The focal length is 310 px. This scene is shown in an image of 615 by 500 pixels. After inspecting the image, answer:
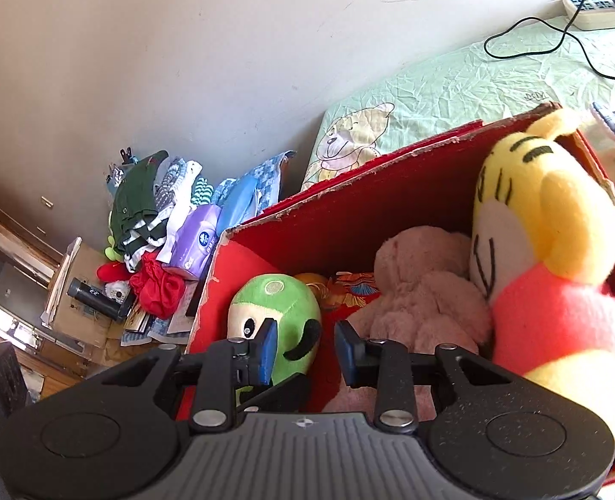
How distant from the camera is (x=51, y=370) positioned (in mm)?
1626

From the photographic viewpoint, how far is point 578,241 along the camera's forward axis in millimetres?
83

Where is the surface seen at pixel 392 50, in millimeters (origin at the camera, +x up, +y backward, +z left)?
(368, -494, -158)

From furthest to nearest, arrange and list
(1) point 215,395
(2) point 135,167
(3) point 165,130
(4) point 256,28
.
(3) point 165,130, (2) point 135,167, (4) point 256,28, (1) point 215,395

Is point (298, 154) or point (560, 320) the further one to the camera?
point (298, 154)

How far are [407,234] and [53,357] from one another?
14.143ft

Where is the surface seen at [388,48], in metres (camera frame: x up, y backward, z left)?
(0.371, -0.492, -0.149)

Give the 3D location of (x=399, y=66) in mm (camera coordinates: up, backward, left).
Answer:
(348, -516, -175)

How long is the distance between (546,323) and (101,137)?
111.1 centimetres

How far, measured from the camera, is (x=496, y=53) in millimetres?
371

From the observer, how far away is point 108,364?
39.93 inches

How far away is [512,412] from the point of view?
5.1 cm

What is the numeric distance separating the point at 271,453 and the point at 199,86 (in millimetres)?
758

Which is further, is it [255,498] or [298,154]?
[298,154]

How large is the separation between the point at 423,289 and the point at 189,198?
630 millimetres

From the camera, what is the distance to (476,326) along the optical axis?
135mm

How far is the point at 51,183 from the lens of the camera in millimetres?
1107

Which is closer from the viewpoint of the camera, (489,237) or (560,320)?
(560,320)

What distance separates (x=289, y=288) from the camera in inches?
9.46

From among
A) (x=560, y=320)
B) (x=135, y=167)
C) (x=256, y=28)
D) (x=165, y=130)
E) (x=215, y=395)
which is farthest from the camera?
(x=165, y=130)

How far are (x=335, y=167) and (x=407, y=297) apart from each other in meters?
0.346

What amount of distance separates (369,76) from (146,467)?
2.142ft

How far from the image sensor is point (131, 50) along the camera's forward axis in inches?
21.77
